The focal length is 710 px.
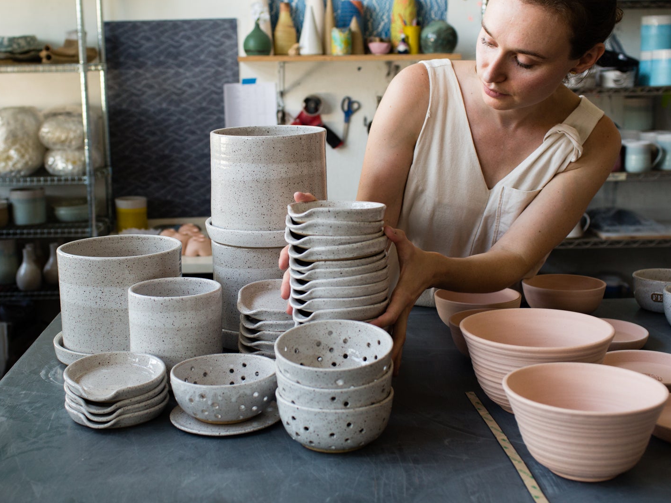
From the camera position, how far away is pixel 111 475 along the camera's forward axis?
1.05 metres

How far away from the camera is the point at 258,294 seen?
1.43 metres

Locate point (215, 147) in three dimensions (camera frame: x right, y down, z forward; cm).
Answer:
(-25, -21, 145)

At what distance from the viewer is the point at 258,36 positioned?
339 cm

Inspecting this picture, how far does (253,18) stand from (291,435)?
2869 mm

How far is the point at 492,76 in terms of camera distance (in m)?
1.51

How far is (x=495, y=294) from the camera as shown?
5.51 feet

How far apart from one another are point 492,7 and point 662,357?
79cm

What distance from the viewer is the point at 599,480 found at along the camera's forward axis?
3.38ft

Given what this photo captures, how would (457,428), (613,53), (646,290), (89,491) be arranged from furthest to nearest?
(613,53) > (646,290) > (457,428) > (89,491)

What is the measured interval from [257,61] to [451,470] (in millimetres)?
2828

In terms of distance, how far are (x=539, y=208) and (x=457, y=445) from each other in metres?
0.77

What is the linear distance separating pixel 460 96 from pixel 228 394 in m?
1.02

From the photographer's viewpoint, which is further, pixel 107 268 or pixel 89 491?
pixel 107 268

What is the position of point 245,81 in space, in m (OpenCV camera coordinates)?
(-0.47, -0.89, 3.69)

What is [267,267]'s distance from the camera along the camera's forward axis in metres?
1.48

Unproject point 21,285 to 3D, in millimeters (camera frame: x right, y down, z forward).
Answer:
(-1519, 164, 3400)

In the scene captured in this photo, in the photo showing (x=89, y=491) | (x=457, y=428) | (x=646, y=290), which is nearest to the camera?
(x=89, y=491)

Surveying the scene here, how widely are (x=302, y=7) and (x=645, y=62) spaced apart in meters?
1.69

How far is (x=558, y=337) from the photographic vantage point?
1.37m

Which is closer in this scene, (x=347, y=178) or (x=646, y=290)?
(x=646, y=290)

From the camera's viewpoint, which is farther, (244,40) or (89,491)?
(244,40)

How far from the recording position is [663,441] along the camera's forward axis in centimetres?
116
